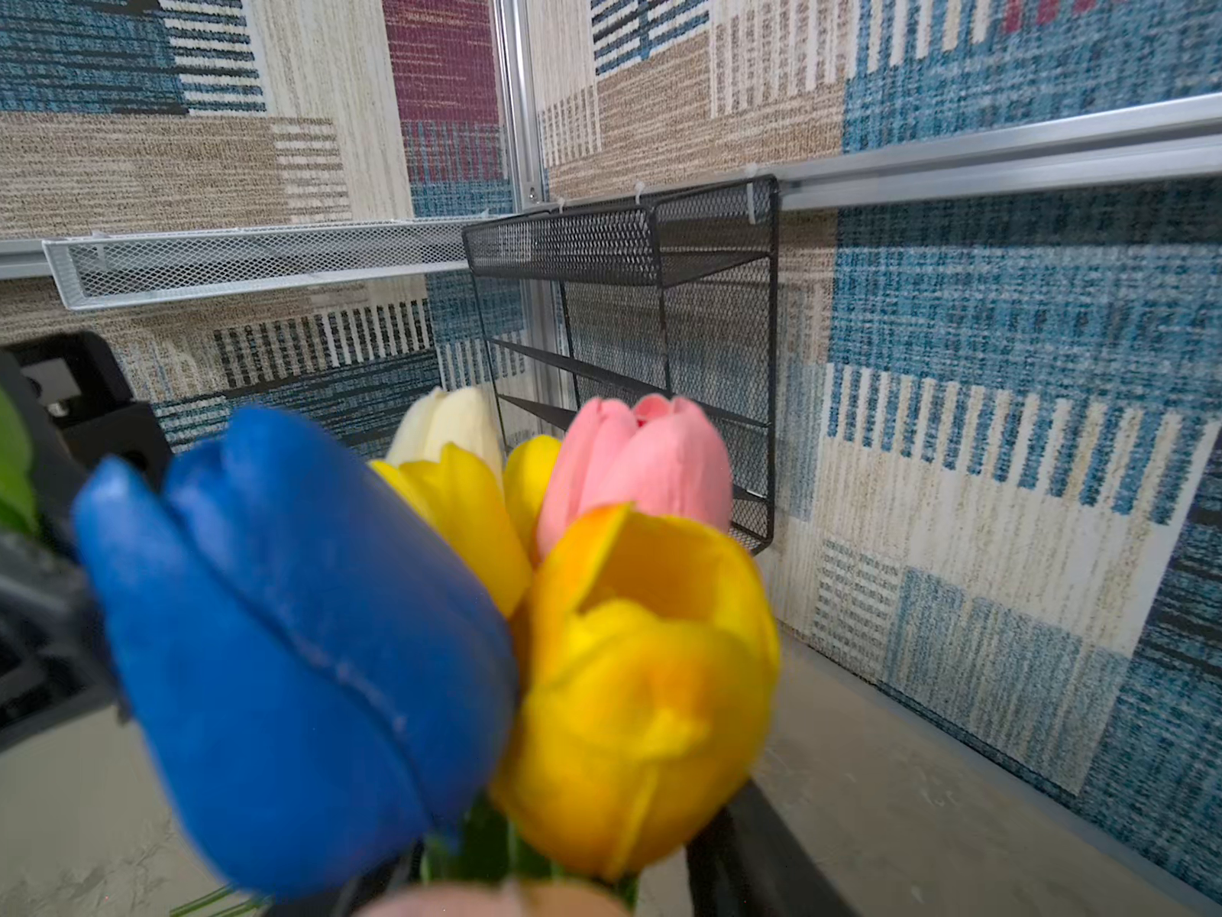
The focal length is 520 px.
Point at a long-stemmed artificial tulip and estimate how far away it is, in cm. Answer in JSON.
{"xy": [648, 456], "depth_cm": 8.8}
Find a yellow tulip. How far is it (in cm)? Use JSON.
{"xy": [673, 740], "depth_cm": 5.5}
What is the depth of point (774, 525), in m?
0.50
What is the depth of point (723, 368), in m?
0.52
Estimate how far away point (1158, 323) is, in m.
0.28
